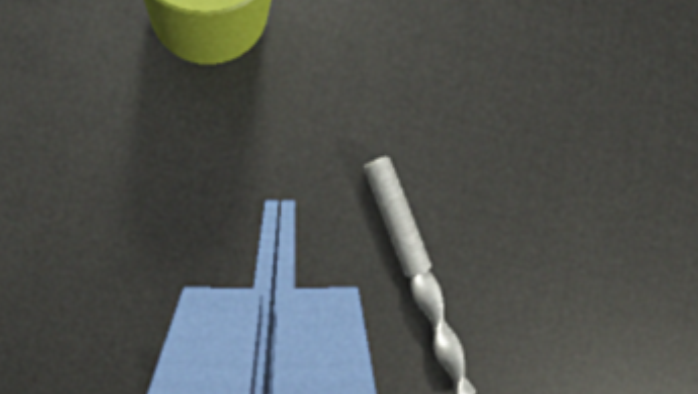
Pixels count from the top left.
**Compute the depth of the surface at column 452, row 259 in camera coordinates.**
about 219 mm

**The surface at column 504, row 43 is how far from the camera?**
about 230 mm

**Tell me the distance between the camera and the surface at column 520, row 47.**
about 231 mm

**Range to the surface at column 79, row 316?**
about 188 mm

